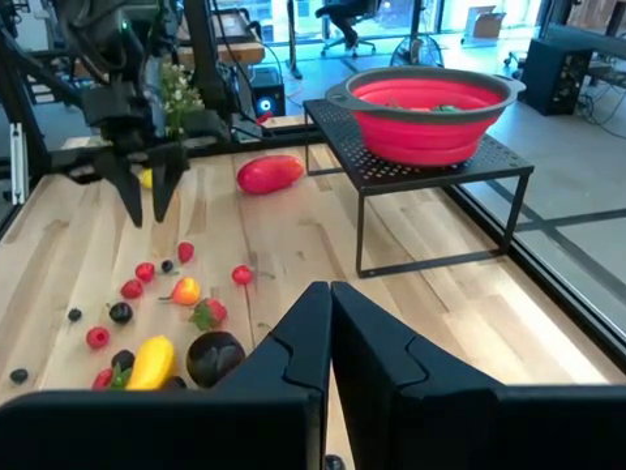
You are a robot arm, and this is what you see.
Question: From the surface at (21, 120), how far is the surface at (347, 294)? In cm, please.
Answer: 87.4 centimeters

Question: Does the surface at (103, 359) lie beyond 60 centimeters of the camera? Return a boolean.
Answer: false

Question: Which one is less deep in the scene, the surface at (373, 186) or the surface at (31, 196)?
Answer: the surface at (373, 186)

